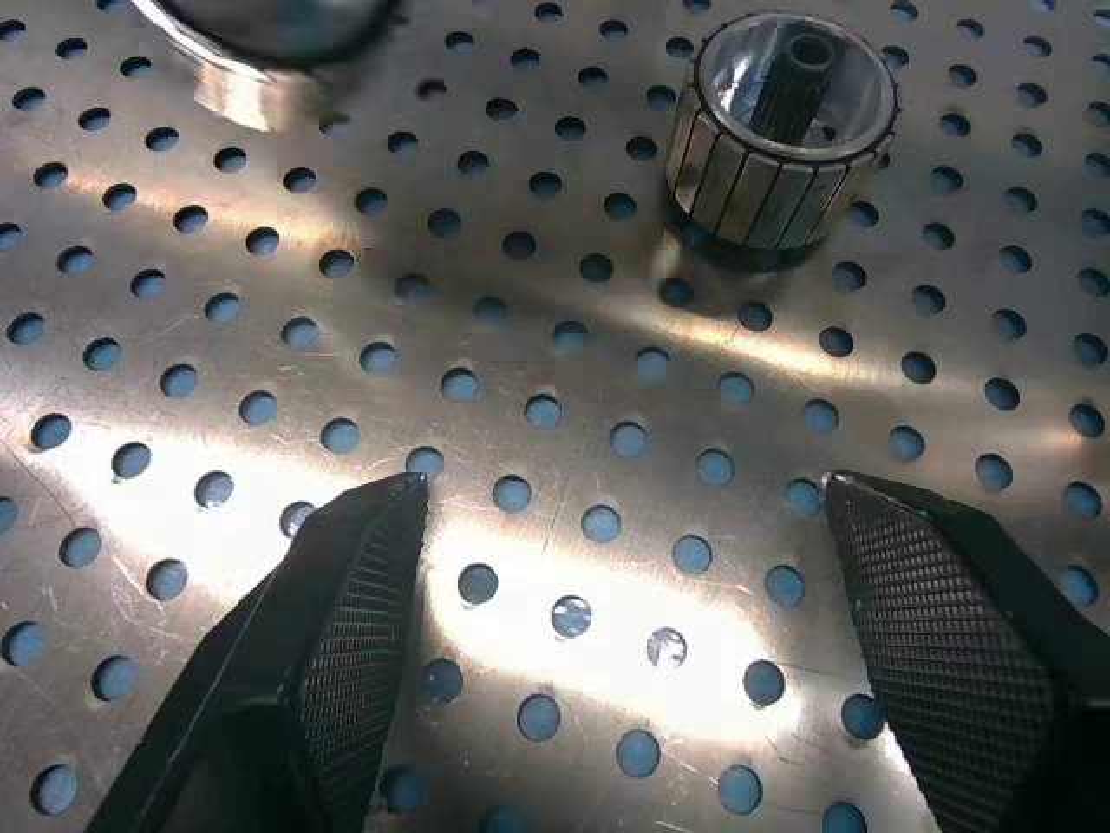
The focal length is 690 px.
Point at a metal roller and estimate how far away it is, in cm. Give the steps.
Location: (788, 108)
Opposite edges: (687, 74), (860, 182)
Size in pixels = sqrt((860 - 687)^2 + (182 - 74)^2) = 204 px
Physical size: about 3.5 cm
Depth = focal length * physical size / size in pixels = 690 * 3.5 / 204 = 11.8 cm
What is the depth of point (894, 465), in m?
0.118
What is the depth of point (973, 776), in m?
0.068
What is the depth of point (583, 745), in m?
0.096
